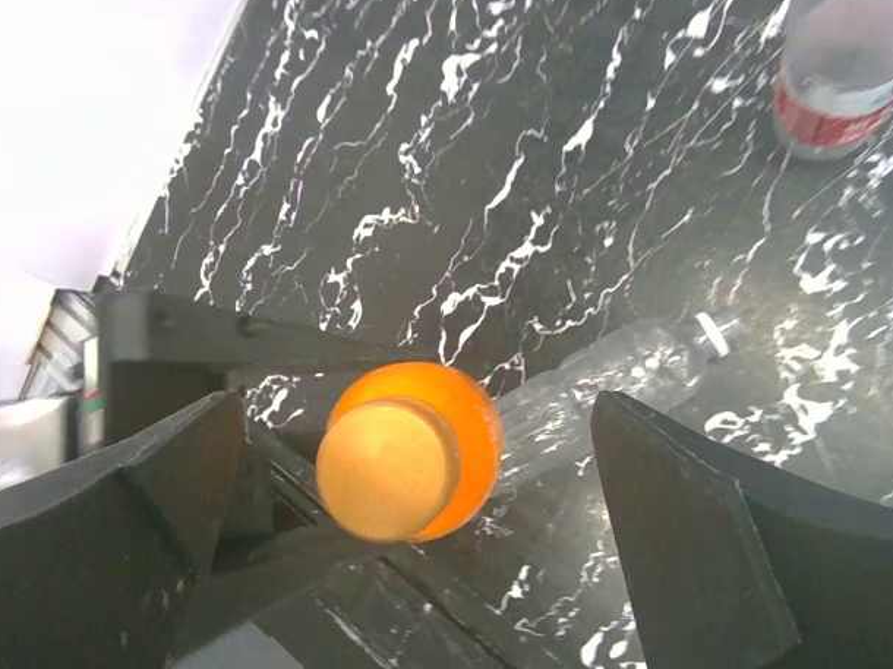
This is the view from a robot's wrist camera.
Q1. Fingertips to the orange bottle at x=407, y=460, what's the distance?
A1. The orange bottle at x=407, y=460 is 1.3 inches away.

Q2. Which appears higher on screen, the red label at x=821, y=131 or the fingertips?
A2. The red label at x=821, y=131 is higher in the picture.

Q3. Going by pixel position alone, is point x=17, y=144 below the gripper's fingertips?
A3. No.

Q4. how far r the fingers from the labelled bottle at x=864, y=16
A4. Something like 10.4 inches.

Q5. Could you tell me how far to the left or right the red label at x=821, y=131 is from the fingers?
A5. 9.0 inches right, approximately.

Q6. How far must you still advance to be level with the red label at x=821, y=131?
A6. It's 8.9 inches.

